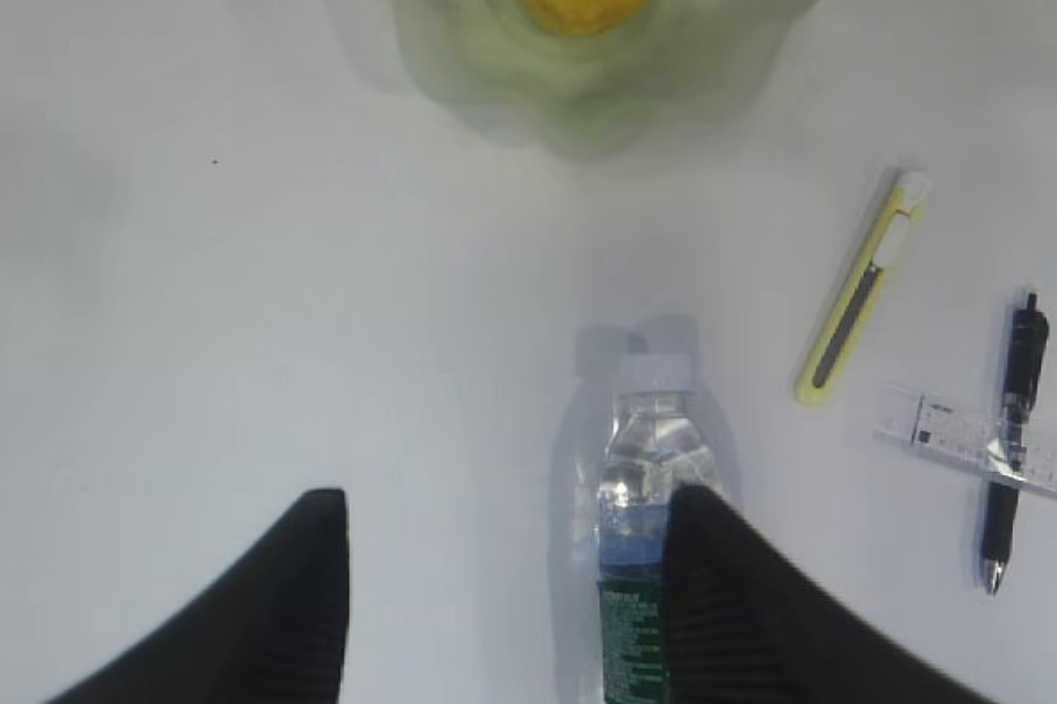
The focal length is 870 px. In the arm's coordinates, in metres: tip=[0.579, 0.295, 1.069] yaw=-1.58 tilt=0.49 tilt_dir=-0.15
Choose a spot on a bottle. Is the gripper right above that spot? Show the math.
Bottle: at (657, 451)
Going straight down, the gripper lands at: (449, 467)
Gap right in the image ≈ 0.088 m
Gap up in the image ≈ 0.011 m
Image right, in the arm's axes = (cos(yaw), sin(yaw)) = (cos(-1.58), sin(-1.58)) = (-0.009, -1.000)
Image up, in the arm's axes = (-sin(yaw), cos(yaw)) = (1.000, -0.009)
Move = gap right × image right + gap up × image up = 0.088 × (-0.009, -1.000) + 0.011 × (1.000, -0.009) = (0.010, -0.088) m
Goal = tip + move = (0.579, 0.295) + (0.010, -0.088) = (0.589, 0.207) m
Distance to move = √(0.010² + (-0.088)²) = 0.089 m
Lined up (within 0.02 m)? 0.089 ≥ 0.02, so no
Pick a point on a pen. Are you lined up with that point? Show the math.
Pen: at (1031, 327)
Going straight down, the gripper lands at: (449, 467)
Gap right in the image ≈ 0.282 m
Gap up in the image ≈ 0.073 m
Image right, in the arm's axes = (cos(yaw), sin(yaw)) = (cos(-1.58), sin(-1.58)) = (-0.009, -1.000)
Image up, in the arm's axes = (-sin(yaw), cos(yaw)) = (1.000, -0.009)
Move = gap right × image right + gap up × image up = 0.282 × (-0.009, -1.000) + 0.073 × (1.000, -0.009) = (0.070, -0.283) m
Goal = tip + move = (0.579, 0.295) + (0.070, -0.283) = (0.649, 0.012) m
Distance to move = √(0.070² + (-0.283)²) = 0.292 m
Lined up (within 0.02 m)? 0.292 ≥ 0.02, so no
